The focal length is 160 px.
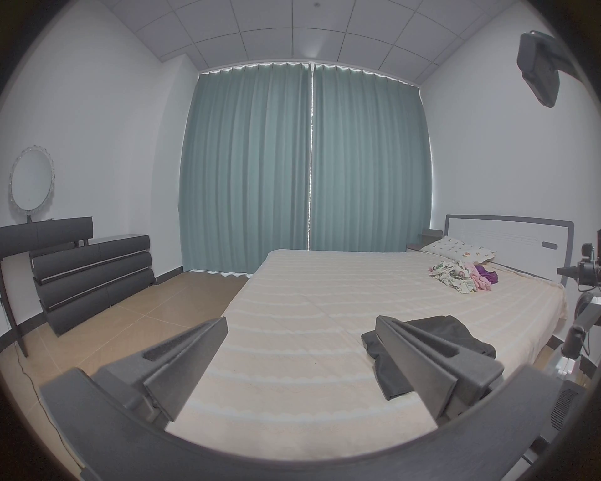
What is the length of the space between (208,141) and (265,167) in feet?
2.819

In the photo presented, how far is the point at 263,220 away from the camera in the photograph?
186.6cm

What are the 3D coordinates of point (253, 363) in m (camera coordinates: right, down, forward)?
(-0.094, 0.253, 0.281)

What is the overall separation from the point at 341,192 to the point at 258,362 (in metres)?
1.823

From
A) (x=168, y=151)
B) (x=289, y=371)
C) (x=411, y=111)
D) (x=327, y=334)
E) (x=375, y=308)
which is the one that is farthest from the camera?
(x=411, y=111)

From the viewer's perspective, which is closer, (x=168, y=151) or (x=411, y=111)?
(x=168, y=151)

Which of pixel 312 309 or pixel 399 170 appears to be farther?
pixel 399 170

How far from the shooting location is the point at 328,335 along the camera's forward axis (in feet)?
1.260

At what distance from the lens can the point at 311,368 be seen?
27.8 centimetres

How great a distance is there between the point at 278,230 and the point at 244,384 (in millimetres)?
1709

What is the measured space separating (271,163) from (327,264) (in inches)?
53.41

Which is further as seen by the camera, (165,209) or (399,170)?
(399,170)

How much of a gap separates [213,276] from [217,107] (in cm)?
218.5

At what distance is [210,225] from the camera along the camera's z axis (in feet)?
6.094

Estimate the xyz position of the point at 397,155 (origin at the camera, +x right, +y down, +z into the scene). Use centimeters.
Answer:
(125.3, -108.8, 174.3)

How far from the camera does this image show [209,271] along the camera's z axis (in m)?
1.972

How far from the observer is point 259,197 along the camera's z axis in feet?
5.972

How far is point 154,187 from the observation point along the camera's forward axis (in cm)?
133.0

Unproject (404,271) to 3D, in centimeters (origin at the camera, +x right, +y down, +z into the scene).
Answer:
(67.0, 19.5, 91.2)

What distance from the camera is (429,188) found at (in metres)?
1.794

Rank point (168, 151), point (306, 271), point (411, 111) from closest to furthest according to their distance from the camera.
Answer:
point (306, 271) → point (168, 151) → point (411, 111)

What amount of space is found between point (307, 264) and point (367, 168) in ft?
4.763

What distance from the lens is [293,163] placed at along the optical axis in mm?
1761
